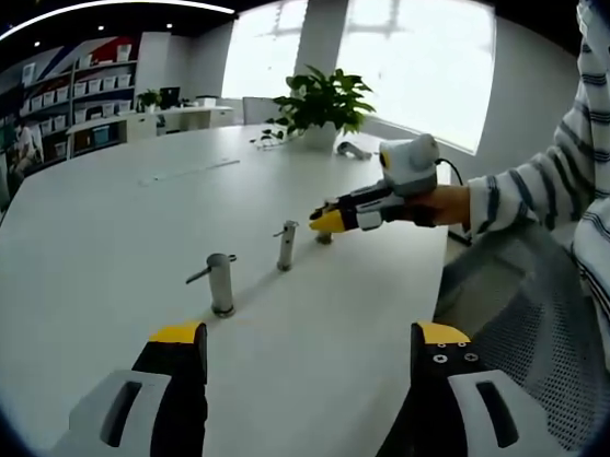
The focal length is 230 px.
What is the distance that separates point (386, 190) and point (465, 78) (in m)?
2.405

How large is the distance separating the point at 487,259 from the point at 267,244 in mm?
326

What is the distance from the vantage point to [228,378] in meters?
0.152

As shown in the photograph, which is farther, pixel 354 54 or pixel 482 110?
pixel 354 54

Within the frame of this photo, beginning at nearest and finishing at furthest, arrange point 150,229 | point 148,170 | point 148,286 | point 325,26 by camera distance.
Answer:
1. point 148,286
2. point 150,229
3. point 148,170
4. point 325,26

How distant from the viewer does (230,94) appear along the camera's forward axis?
3.572 metres

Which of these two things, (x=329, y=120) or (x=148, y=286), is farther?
(x=329, y=120)

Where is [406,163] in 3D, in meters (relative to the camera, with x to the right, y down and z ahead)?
(0.123, -0.078, 0.252)

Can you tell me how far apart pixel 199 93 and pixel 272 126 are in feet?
13.451

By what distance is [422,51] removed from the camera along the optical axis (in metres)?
1.662

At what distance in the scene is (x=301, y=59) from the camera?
244.5 cm

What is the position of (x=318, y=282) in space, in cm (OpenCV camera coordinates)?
(1.6, 6.4, 26.8)

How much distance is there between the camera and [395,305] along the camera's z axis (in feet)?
0.819

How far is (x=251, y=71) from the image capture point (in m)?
3.142

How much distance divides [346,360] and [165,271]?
0.721 feet

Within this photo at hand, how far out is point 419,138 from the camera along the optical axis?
23.8 cm

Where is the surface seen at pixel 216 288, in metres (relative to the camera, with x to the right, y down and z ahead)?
(-0.076, 0.052, 0.185)

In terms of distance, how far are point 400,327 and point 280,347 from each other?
13.0cm

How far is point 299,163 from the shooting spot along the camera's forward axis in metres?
0.685

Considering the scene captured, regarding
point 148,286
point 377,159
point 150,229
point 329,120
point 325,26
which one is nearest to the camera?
point 148,286

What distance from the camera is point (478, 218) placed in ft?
0.783

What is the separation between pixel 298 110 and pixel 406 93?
1849 millimetres

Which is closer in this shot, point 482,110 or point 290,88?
point 290,88
